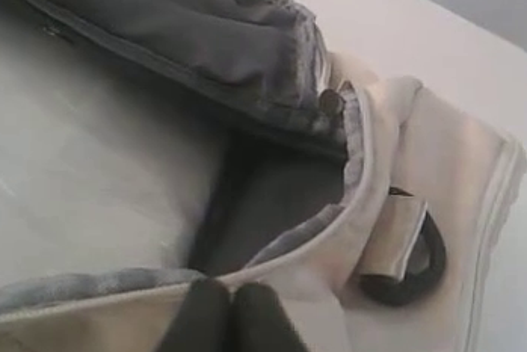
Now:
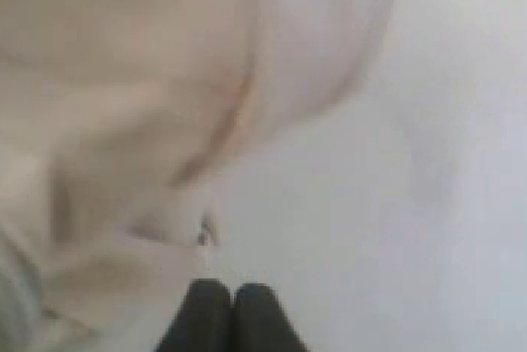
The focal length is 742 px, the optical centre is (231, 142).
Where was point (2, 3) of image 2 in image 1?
out of view
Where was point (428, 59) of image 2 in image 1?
[500, 307]
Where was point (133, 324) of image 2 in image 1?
out of view
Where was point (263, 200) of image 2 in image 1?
out of view
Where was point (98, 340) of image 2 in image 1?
out of view
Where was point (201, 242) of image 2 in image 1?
out of view
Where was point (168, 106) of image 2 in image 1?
out of view
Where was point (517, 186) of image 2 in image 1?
out of view
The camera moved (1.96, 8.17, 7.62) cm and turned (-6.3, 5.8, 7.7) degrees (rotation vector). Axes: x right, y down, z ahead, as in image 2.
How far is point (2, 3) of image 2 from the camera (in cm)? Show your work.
Match in image 1: out of view, so can't triangulate
Depth by eye ~ 14.7 cm
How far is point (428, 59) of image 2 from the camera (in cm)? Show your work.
Match in image 1: (500, 307)
Lens distortion: small
Corrected for the turn = (500, 307) rotated by (6.3, -5.8, -7.7) degrees = (428, 189)
Parallax in y = 189 - 59 = 130 px
Pixels from centre = 189 - 142 = 47 px
Depth = (focal length * move down - pixels from centre * move ahead) / parallax = (742 * 8.17 - 47 * 7.62) / 130 = (6062.14 - 358.14) / 130 = 5704 / 130 = 43.9 cm
